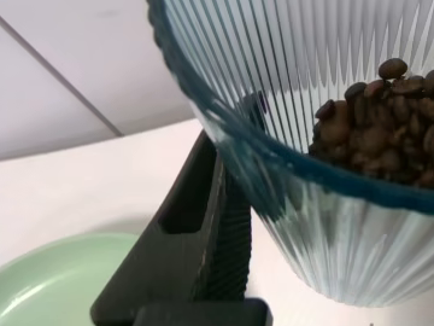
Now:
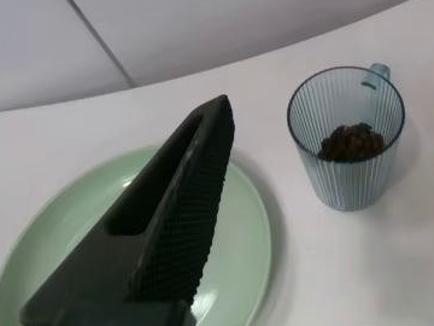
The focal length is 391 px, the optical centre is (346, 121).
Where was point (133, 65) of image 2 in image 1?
[112, 109]
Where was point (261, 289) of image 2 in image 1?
out of view
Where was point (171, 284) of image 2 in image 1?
on the gripper
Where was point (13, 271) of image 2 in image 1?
out of view
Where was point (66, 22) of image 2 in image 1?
[15, 63]
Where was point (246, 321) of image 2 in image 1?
out of view
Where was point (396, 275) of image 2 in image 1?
out of view
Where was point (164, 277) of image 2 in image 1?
on the gripper
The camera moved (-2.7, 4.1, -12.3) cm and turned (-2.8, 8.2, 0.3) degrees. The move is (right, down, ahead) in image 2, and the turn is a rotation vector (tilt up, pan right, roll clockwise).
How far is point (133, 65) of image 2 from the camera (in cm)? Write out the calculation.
In image 1: (112, 109)
Lens distortion: small
Without the rotation = (112, 109) rotated by (2.8, -8.2, -0.3) degrees = (27, 89)
Shift in x = 27 - 133 = -106 px
Pixels from centre = 27 - 346 = -319 px
Depth = (focal length * move right - pixels from centre * move ahead) / shift = (391 * (-2.7) - (-319) * (-12.3)) / (-106) = (-1055.7 - 3923.7) / (-106) = -4979.4 / (-106) = 47.0 cm
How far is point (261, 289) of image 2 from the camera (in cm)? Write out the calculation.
In image 1: out of view, so can't triangulate
Depth: about 29.9 cm
